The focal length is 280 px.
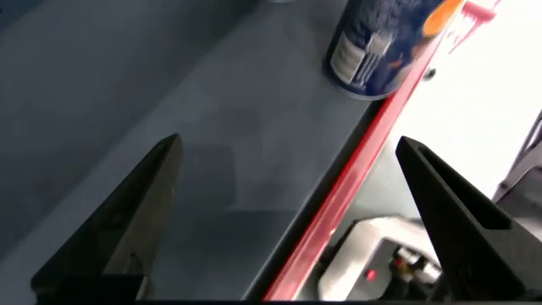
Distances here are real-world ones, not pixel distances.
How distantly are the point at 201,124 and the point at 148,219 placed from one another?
0.119 meters

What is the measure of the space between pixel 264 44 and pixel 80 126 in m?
0.150

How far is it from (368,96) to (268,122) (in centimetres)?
8.3

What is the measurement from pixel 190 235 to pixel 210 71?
0.402 feet

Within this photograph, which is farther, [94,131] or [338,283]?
[338,283]

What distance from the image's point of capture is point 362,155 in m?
0.201

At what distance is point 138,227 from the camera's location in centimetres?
8.2

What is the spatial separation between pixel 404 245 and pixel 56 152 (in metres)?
0.997

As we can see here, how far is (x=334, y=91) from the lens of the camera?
0.696 ft

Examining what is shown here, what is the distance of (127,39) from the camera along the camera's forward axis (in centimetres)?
22.4

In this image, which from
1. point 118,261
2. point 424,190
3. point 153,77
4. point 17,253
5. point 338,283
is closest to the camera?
point 118,261

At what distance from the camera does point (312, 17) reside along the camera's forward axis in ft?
0.760

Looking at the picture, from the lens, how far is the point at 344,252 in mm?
913

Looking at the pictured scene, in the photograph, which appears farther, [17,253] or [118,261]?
[17,253]

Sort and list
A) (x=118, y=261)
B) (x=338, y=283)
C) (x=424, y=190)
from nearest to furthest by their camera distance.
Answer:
(x=118, y=261), (x=424, y=190), (x=338, y=283)

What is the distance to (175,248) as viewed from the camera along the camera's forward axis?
171 millimetres

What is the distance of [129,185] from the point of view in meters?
0.090

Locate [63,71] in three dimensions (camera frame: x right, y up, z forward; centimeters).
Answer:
(-16.1, 6.7, 21.2)

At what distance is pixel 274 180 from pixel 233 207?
0.108ft

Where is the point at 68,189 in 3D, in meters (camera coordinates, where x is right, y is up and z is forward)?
(-0.133, -0.020, 0.181)

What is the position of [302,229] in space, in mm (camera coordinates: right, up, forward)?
(21, -47, 183)

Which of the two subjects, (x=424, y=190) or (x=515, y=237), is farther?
(x=424, y=190)

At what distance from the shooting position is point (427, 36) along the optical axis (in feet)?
0.558
